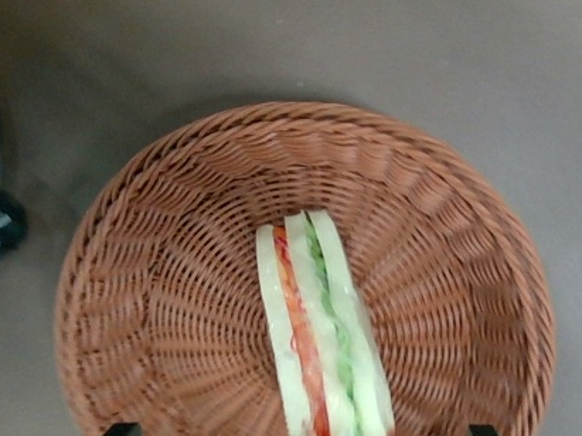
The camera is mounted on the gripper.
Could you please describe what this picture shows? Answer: A sandwich with white bread and red and green fillings lies in a round brown woven basket on a grey surface, seen from above.
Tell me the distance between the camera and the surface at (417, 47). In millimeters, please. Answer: 332
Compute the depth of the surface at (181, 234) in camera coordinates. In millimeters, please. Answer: 358
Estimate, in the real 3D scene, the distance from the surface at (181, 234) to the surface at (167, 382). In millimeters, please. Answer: 105
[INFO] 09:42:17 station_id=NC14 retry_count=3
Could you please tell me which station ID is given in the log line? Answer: The station ID is NC14.
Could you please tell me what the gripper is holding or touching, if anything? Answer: The gripper doesn't appear to be holding or touching anything.
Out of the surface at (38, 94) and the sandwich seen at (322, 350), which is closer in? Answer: sandwich seen at (322, 350)
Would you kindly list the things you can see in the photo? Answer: A sandwich, a brown woven basket, a grey surface, a dark object at the left edge and two black gripper tips at the bottom edge.
